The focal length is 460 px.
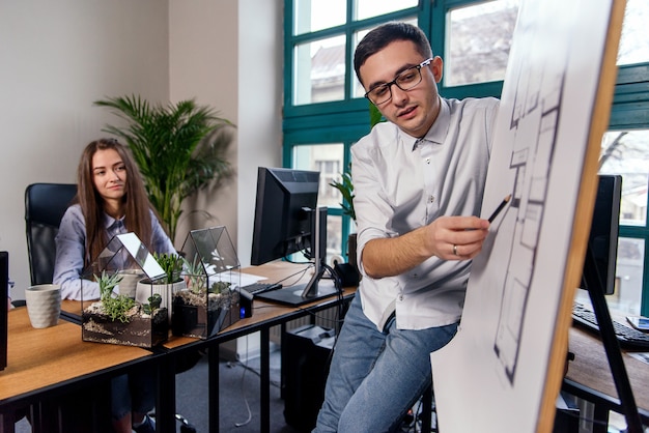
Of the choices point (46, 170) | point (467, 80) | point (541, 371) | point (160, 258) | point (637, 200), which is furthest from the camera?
point (46, 170)

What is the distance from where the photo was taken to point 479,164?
117 centimetres

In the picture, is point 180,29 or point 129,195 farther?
point 180,29

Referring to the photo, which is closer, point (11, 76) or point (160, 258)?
point (160, 258)

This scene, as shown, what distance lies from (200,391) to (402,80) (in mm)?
2261

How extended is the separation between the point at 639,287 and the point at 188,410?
2.27m

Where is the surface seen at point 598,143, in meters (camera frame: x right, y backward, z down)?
(0.20, -0.34, -0.05)

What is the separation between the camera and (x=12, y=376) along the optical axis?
107cm

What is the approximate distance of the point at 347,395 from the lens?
1271 mm

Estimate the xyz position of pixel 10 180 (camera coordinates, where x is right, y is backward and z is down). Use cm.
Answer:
(-193, -282, -22)

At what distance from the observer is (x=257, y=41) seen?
10.5 ft

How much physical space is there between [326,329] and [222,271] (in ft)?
3.35

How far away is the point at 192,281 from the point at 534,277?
1132 mm

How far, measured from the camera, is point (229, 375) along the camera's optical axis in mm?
2941

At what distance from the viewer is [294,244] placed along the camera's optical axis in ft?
6.19

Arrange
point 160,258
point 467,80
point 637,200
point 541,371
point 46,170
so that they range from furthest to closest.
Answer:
1. point 46,170
2. point 467,80
3. point 637,200
4. point 160,258
5. point 541,371

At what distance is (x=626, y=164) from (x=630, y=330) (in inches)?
37.7

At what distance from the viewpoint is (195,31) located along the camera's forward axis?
3.38 metres

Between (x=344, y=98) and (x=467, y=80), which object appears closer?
(x=467, y=80)

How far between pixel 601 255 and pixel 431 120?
619 millimetres

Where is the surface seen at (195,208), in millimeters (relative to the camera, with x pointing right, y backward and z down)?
(-980, -3475, -59)

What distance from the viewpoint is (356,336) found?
133 centimetres

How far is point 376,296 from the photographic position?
1.31 metres
